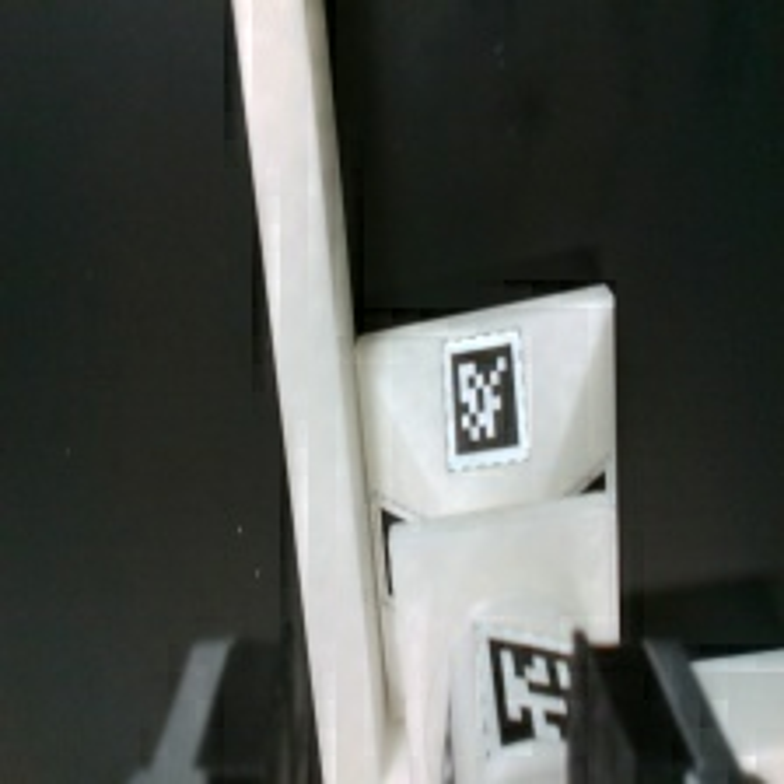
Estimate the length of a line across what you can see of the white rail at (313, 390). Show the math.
True size ≈ 2.5 cm
Edges: (279, 394), (356, 386)
Size in pixels = √((356 − 279)² + (394 − 386)²) = 77 px
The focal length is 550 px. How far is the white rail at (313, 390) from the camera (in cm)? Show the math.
Depth = focal length × true size ÷ size in pixels = 550 × 2.5 ÷ 77 = 17.9 cm
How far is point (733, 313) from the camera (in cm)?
18.9
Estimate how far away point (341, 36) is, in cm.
18.7
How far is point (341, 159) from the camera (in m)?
0.194
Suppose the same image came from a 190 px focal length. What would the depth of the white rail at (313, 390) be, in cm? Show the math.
Depth = focal length × true size ÷ size in pixels = 190 × 2.5 ÷ 77 = 6.2 cm
